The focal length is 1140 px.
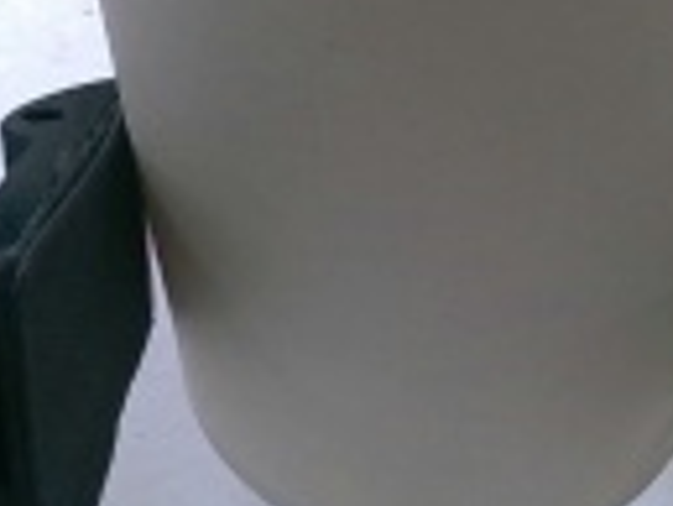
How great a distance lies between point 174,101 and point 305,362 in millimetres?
24

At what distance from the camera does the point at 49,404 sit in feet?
0.269

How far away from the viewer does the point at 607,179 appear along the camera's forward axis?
73mm

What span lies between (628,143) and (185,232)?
37 millimetres

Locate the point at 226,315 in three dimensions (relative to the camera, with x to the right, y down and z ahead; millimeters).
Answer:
(-9, 5, 93)

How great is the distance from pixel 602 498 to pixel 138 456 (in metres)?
0.134

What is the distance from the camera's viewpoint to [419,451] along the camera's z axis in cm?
9.3

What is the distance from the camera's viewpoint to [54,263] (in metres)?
0.082

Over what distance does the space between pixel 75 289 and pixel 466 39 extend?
3.8 centimetres

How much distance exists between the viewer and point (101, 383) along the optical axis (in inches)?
3.70

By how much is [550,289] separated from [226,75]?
27mm

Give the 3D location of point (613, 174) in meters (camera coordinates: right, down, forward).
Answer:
(0.018, -0.005, 0.072)

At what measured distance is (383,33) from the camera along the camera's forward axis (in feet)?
0.213

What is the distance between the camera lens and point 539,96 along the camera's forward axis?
0.220 feet

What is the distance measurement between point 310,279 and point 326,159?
0.041ft

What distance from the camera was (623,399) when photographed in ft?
0.303

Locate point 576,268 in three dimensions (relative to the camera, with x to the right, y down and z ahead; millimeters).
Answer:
(17, 1, 79)

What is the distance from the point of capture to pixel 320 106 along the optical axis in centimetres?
7.1
